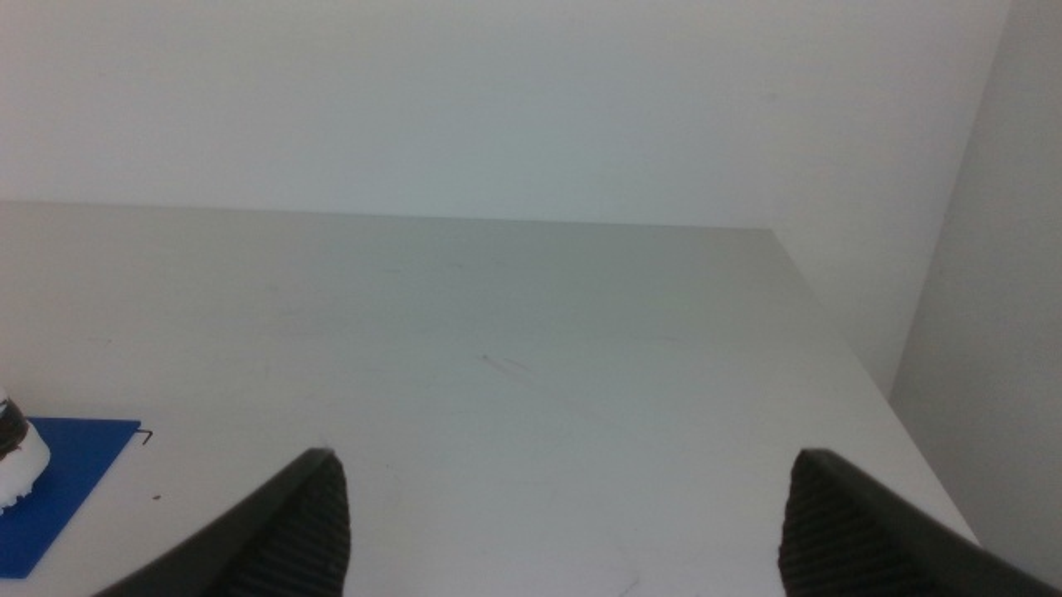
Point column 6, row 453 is 3 cm above the table.
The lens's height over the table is 26 cm.
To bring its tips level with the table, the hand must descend 17 cm.
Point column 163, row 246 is 0 cm above the table.
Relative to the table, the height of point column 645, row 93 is 12 cm.
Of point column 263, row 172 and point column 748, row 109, point column 263, row 172 is lower.
